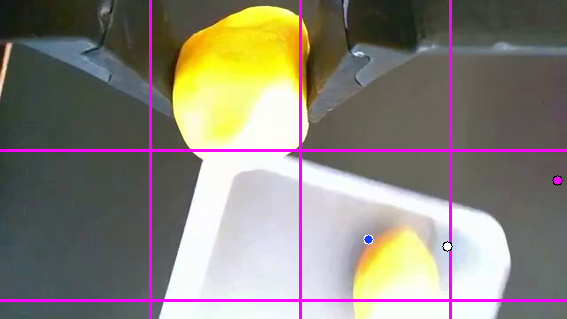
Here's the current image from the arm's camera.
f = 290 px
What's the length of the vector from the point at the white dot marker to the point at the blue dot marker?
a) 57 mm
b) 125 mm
a)
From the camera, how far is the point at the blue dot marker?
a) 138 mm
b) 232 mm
b)
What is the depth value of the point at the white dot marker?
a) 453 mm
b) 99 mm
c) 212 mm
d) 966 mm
c)
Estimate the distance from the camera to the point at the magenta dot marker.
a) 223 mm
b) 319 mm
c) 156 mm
a)
